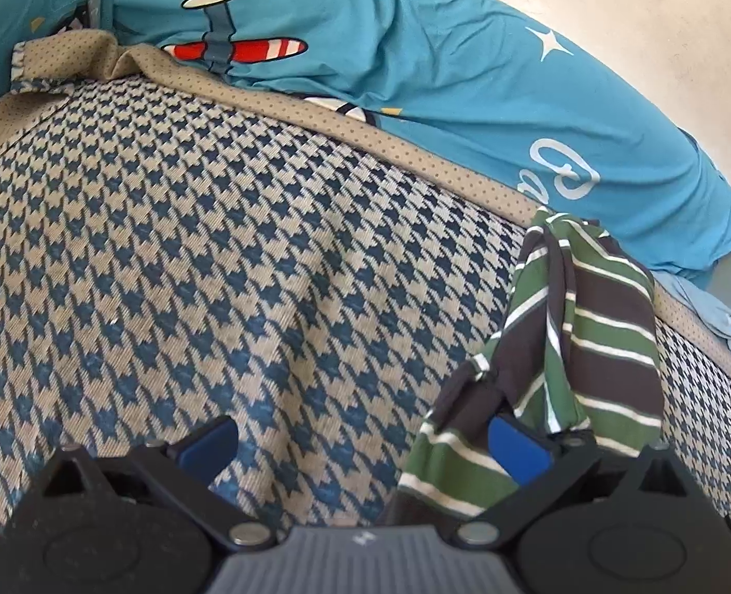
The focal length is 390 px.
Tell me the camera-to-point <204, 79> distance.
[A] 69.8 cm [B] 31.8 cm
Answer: B
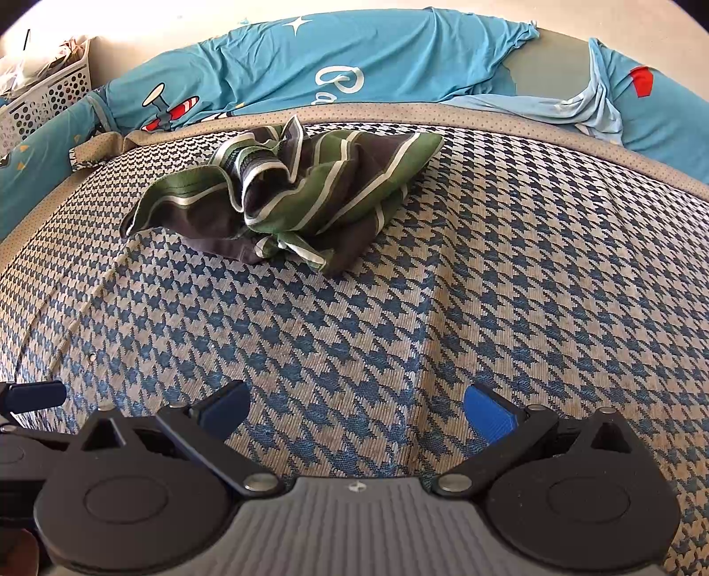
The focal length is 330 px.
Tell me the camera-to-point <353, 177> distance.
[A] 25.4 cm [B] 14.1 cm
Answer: A
